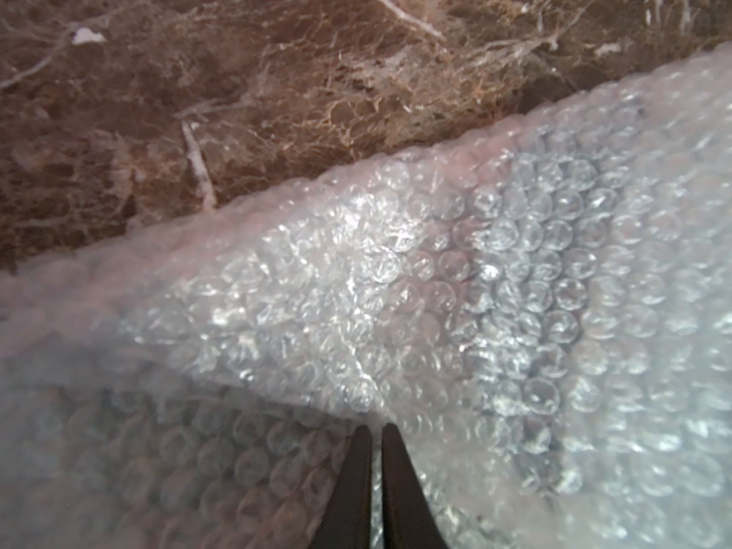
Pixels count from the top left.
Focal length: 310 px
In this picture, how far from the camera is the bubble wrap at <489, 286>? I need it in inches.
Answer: 4.0in
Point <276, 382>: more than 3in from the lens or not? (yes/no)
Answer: Yes
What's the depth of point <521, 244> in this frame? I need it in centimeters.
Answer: 10.4cm
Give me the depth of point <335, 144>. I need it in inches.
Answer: 4.5in
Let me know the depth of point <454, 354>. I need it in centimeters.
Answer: 10.2cm
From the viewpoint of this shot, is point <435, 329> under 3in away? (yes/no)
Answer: No
